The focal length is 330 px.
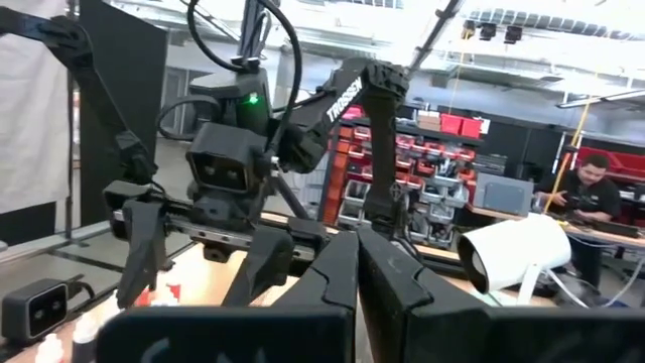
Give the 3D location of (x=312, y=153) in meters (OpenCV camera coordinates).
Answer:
(-0.013, -0.034, 0.386)

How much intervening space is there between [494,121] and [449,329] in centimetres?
490.0

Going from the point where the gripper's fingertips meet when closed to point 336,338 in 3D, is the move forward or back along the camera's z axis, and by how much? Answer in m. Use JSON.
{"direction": "back", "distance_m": 0.074}

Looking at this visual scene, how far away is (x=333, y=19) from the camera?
3.670 metres

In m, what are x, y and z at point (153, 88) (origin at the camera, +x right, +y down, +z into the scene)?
(-1.348, -0.748, 2.560)

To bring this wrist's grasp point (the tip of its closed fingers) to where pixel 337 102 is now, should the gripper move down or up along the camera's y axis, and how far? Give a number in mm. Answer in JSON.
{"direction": "up", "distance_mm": 126}

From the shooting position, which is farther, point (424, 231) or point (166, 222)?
point (424, 231)

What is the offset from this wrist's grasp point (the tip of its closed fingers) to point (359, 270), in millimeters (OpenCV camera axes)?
(-1, 5, -22)

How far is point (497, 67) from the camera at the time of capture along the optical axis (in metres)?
3.864

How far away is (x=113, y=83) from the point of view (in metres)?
2.196

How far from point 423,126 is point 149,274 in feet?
7.204

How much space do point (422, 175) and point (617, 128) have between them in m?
3.604

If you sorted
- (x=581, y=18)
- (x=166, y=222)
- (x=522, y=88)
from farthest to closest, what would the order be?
(x=522, y=88), (x=581, y=18), (x=166, y=222)

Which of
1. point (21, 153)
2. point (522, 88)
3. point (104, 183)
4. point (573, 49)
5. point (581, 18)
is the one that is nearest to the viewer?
point (21, 153)

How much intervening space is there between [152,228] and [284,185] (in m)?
0.481

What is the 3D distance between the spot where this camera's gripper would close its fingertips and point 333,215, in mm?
2488

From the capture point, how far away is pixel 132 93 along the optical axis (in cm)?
236.6

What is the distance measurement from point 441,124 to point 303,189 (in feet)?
3.903

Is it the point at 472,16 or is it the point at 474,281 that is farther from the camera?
the point at 472,16

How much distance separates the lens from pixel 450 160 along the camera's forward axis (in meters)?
2.195

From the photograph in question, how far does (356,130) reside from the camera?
246.3cm

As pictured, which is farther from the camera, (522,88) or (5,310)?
(522,88)

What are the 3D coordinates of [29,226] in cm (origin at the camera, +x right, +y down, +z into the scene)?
(-182.9, 26.9, 200.6)

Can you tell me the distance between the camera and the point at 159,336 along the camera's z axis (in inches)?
1.40

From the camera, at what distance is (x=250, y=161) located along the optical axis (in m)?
0.253

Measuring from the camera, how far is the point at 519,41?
3540mm

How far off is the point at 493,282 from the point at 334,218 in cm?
205.8
